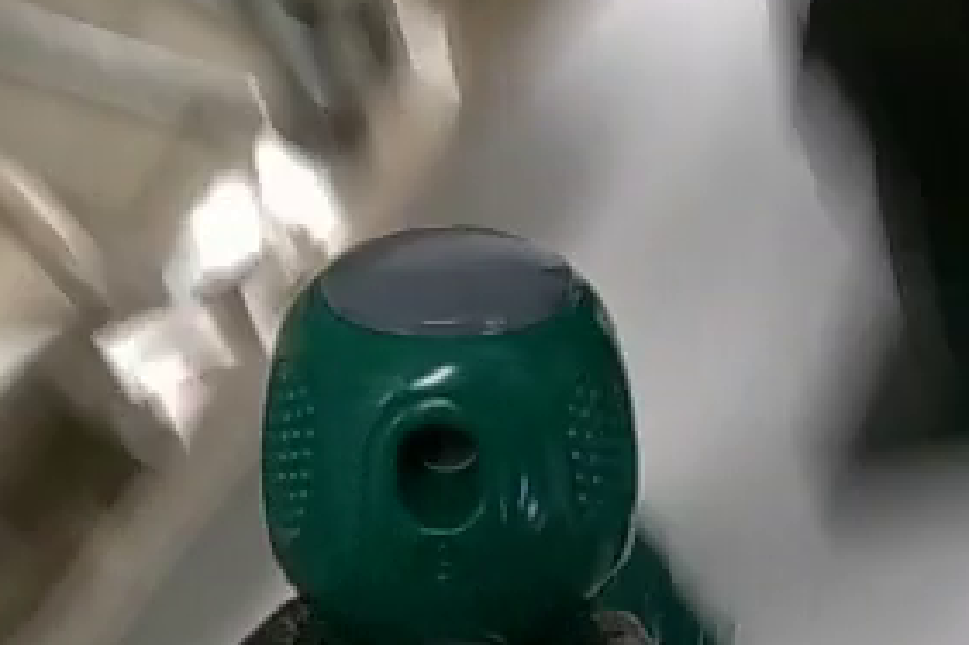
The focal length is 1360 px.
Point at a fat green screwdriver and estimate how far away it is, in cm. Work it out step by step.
Position in the image: (446, 463)
Edges: (274, 543), (629, 543)
Span in the image = 629 - 274 = 355 px
Actual span ≈ 3.1 cm
Depth = focal length * actual span / span in the image = 1360 * 3.1 / 355 = 11.9 cm
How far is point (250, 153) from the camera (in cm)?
35.7
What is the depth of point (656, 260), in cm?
37.3
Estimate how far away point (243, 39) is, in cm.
35.8
